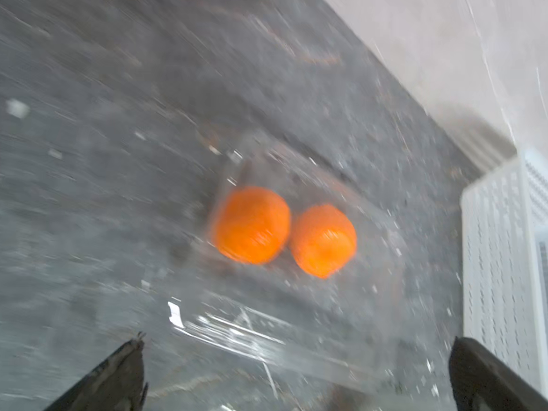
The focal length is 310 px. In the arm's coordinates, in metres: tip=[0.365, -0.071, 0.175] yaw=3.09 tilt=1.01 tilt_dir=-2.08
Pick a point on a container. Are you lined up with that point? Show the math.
Container: pixel (317, 327)
Spot straight below the gripper: (164, 342)
Offset right in the picture ≈ 0.133 m
Offset up in the picture ≈ 0.009 m
Picture right, in the arm's axes = (cos(yaw), sin(yaw)) = (cos(3.09), sin(3.09)) = (-0.999, 0.052)
Picture up, in the arm's axes = (-sin(yaw), cos(yaw)) = (-0.052, -0.999)
Move = offset right * picture right + offset up * picture up = 0.133 * (-0.999, 0.052) + 0.009 * (-0.052, -0.999) = (-0.133, -0.002) m
Goal = tip + move = (0.365, -0.071) + (-0.133, -0.002) = (0.232, -0.073) m
Length of the move = sqrt((-0.133)^2 + (-0.002)^2) = 0.133 m
Lined up (within 0.02 m)? 0.133 >= 0.02, so no
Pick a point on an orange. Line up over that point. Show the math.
Orange: pixel (252, 225)
Spot straight below the gripper: (164, 342)
Offset right in the picture ≈ 0.034 m
Offset up in the picture ≈ 0.070 m
Picture right, in the arm's axes = (cos(yaw), sin(yaw)) = (cos(3.09), sin(3.09)) = (-0.999, 0.052)
Picture up, in the arm's axes = (-sin(yaw), cos(yaw)) = (-0.052, -0.999)
Move = offset right * picture right + offset up * picture up = 0.034 * (-0.999, 0.052) + 0.070 * (-0.052, -0.999) = (-0.038, -0.068) m
Goal = tip + move = (0.365, -0.071) + (-0.038, -0.068) = (0.327, -0.139) m
Length of the move = sqrt((-0.038)^2 + (-0.068)^2) = 0.078 m
Lined up already (within 0.02 m)? 0.078 >= 0.02, so no
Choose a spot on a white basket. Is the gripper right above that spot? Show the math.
White basket: pixel (529, 289)
Spot straight below the gripper: (164, 342)
Offset right in the picture ≈ 0.350 m
Offset up in the picture ≈ 0.043 m
Picture right, in the arm's axes = (cos(yaw), sin(yaw)) = (cos(3.09), sin(3.09)) = (-0.999, 0.052)
Picture up, in the arm's axes = (-sin(yaw), cos(yaw)) = (-0.052, -0.999)
Move = offset right * picture right + offset up * picture up = 0.350 * (-0.999, 0.052) + 0.043 * (-0.052, -0.999) = (-0.352, -0.025) m
Goal = tip + move = (0.365, -0.071) + (-0.352, -0.025) = (0.013, -0.096) m
Length of the move = sqrt((-0.352)^2 + (-0.025)^2) = 0.353 m
Lined up (within 0.02 m)? 0.353 >= 0.02, so no
